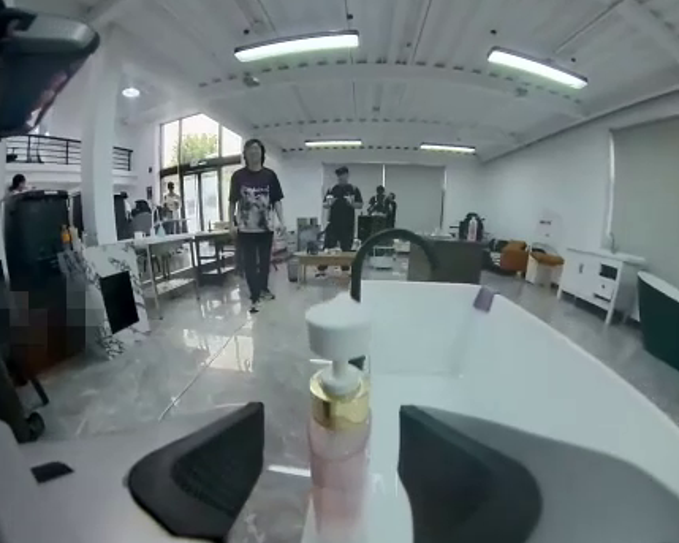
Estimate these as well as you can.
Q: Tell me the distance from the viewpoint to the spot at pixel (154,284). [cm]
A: Approx. 210 centimetres
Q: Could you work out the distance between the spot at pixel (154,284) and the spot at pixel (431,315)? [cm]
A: Approx. 258 centimetres
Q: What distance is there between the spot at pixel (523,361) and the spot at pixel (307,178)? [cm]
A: Approx. 637 centimetres
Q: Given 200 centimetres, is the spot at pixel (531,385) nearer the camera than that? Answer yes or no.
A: Yes
